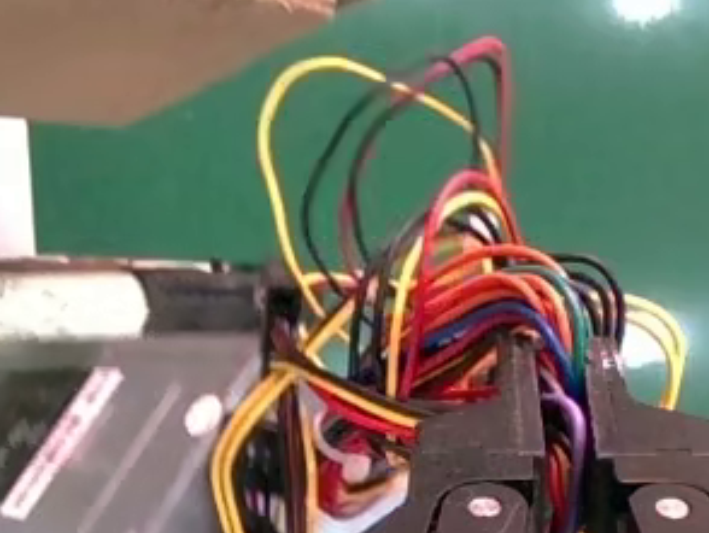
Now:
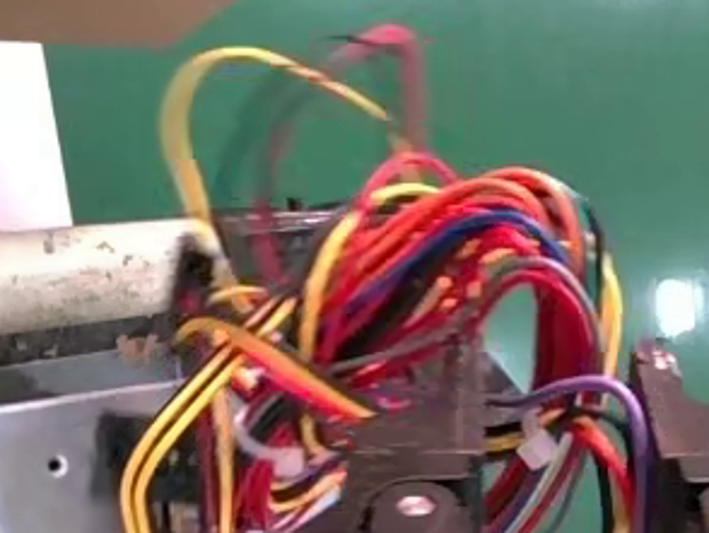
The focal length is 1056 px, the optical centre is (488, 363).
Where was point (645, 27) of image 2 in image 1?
[635, 69]
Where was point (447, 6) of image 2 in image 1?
[437, 36]
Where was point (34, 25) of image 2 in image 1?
[9, 109]
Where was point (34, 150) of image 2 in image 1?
[8, 178]
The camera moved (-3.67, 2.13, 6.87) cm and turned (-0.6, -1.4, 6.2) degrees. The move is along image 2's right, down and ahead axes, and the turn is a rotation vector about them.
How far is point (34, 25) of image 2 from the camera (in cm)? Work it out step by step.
In image 1: (9, 109)
Lens distortion: small
Corrected for the turn = (9, 109) rotated by (0.6, 1.4, -6.2) degrees = (14, 152)
Shift in y = 152 − 25 = 127 px
Pixels from centre = 152 − 363 = -211 px
Depth = (focal length × move down − pixels from centre × move ahead) ÷ shift = (1056 × 2.13 − (-211) × 6.87) ÷ 127 = (2249.28 − (-1449.57)) ÷ 127 = 3698.85 ÷ 127 = 29.1 cm
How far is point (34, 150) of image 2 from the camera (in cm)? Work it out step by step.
In image 1: (8, 178)
Lens distortion: small
Corrected for the turn = (8, 178) rotated by (0.6, 1.4, -6.2) degrees = (20, 220)
Shift in y = 220 − 150 = 70 px
Pixels from centre = 220 − 363 = -143 px
Depth = (focal length × move down − pixels from centre × move ahead) ÷ shift = (1056 × 2.13 − (-143) × 6.87) ÷ 70 = (2249.28 − (-982.41)) ÷ 70 = 3231.69 ÷ 70 = 46.2 cm
